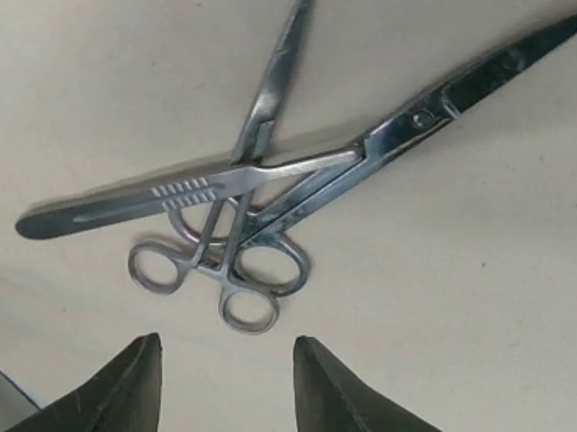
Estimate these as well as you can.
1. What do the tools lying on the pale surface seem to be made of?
They seem to be made of shiny metal, likely steel.
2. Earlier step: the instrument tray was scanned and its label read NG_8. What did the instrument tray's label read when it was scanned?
NG_8
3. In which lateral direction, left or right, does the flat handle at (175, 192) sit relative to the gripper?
Left, as far as I can tell.
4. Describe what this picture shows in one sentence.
A few silver surgical-style tools lie crossed over one another on a pale surface, with two dark gripper fingers at the bottom edge.
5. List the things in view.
Scissors, clamp, scalpel handle, gripper fingers, pale surface
